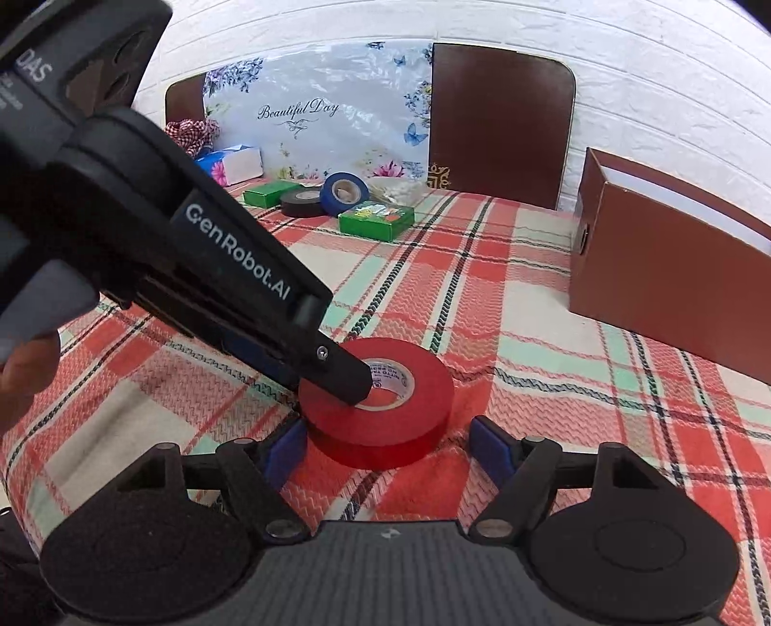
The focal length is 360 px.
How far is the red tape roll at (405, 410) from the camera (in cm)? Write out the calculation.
Actual span: about 6.5 cm
Edge pixels: (297, 394), (451, 412)
Span in pixels = sqrt((451 - 297)^2 + (412 - 394)^2) = 155 px
Distance = focal length * actual span / span in pixels = 360 * 6.5 / 155 = 15.1 cm
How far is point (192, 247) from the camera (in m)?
0.066
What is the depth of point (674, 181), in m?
0.279
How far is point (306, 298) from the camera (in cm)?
9.5
